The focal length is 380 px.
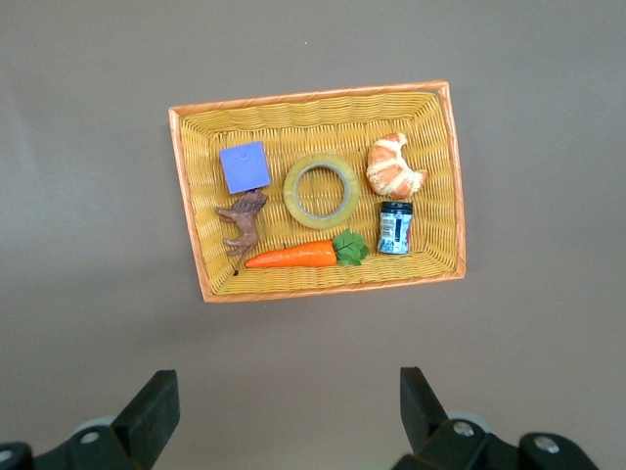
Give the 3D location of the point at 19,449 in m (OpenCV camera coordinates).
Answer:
(-0.077, 0.055, 0.098)

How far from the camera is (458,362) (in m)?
0.640

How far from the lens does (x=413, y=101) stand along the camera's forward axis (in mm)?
551

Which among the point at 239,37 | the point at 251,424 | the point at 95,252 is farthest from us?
the point at 251,424

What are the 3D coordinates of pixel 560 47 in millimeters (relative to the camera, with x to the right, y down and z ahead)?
(375, -289, 572)

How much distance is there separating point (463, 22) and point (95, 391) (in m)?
0.840

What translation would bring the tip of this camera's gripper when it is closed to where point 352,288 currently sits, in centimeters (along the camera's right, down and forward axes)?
(6.6, 1.7, 39.9)

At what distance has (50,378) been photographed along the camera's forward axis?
0.634m

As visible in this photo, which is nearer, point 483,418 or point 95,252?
point 95,252

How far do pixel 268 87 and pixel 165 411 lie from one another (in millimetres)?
527

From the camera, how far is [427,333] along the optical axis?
63.2 cm

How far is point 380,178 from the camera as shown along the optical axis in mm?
568

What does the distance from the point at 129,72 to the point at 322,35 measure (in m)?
0.298

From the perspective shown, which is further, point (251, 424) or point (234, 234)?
point (251, 424)

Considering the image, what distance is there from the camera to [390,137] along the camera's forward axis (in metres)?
0.572

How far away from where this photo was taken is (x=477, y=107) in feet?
1.913

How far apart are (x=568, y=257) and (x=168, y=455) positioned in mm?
760

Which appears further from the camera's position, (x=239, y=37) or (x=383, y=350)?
(x=383, y=350)

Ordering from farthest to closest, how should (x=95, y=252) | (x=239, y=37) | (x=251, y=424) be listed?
1. (x=251, y=424)
2. (x=95, y=252)
3. (x=239, y=37)

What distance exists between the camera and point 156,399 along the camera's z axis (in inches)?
5.09

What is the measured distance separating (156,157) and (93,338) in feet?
1.048

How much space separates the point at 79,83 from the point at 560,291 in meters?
0.836

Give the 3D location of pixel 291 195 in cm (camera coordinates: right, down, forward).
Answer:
(-3.6, -6.4, 58.7)

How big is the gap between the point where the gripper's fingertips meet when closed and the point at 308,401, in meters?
0.529

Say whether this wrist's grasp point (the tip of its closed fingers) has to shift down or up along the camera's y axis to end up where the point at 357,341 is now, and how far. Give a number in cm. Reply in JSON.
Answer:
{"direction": "down", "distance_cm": 11.5}

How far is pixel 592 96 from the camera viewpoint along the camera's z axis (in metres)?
0.583

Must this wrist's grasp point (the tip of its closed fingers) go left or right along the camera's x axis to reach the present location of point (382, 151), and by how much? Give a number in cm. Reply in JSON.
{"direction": "right", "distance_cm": 11.2}
